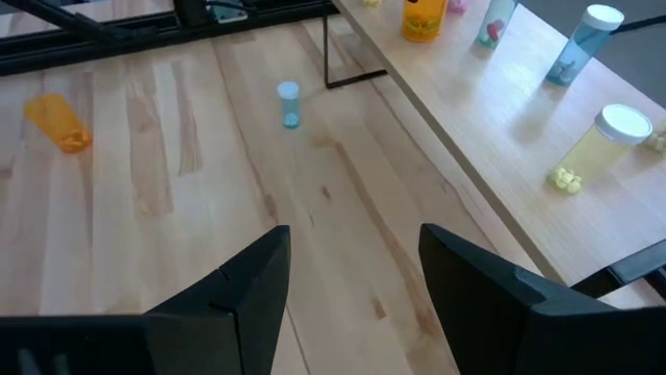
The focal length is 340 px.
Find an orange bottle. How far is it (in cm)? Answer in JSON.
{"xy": [57, 123], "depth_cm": 40.5}
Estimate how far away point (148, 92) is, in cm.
49.8
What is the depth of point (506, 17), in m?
0.312
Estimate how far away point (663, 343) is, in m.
0.038
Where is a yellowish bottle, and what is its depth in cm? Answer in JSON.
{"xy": [610, 141], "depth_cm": 19.3}
